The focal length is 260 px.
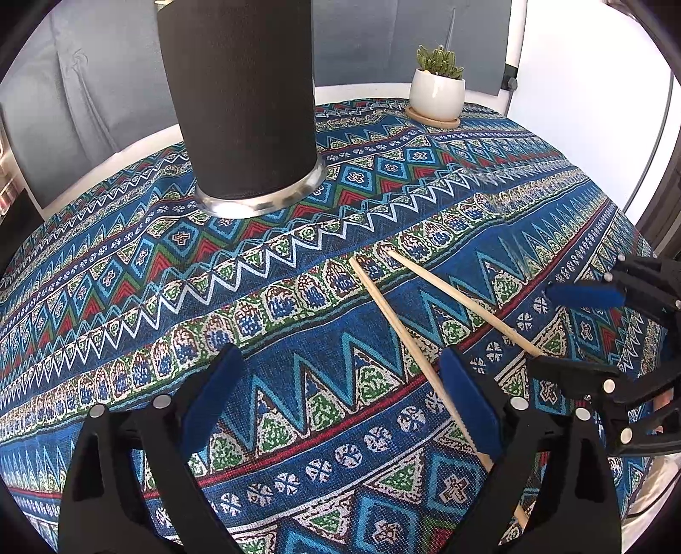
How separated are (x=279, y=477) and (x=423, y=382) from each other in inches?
3.05

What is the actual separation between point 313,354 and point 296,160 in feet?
0.430

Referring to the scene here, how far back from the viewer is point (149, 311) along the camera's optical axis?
0.425 feet

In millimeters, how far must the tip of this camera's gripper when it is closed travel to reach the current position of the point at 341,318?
14

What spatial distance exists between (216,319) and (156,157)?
0.916 feet

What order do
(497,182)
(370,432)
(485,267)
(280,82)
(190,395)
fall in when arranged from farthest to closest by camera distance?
(497,182) > (485,267) > (280,82) > (370,432) > (190,395)

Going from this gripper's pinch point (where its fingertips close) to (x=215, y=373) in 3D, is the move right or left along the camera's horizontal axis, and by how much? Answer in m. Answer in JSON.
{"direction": "left", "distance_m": 0.046}

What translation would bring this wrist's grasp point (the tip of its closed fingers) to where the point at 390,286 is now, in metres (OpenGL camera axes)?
(0.028, 0.030, -0.012)

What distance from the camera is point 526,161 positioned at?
10.31 inches

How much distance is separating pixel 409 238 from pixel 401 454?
0.126 metres

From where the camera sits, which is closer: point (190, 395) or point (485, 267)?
point (190, 395)

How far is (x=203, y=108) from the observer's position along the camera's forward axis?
0.116m

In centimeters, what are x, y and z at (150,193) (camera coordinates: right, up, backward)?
(-19.1, 8.5, -20.3)

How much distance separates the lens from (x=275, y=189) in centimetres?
17.6

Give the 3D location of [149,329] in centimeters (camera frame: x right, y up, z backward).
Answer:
(-11.3, -3.0, -12.3)

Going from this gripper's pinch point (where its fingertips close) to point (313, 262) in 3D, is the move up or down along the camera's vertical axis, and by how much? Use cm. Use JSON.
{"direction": "up", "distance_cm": 4.4}

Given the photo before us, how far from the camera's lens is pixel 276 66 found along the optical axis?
111 mm

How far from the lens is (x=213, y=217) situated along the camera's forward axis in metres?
0.179

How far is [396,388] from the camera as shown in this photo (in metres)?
0.110

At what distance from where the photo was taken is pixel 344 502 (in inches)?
3.11

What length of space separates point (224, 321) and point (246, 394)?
0.135ft

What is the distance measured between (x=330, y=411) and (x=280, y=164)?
0.153 m

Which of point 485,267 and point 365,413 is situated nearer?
point 365,413

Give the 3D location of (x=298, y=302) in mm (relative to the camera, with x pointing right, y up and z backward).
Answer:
(-22, -13, -136)

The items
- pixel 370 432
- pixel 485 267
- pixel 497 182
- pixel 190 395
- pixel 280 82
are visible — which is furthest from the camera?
pixel 497 182

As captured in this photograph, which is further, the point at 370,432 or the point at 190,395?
the point at 370,432

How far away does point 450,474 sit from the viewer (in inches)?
3.28
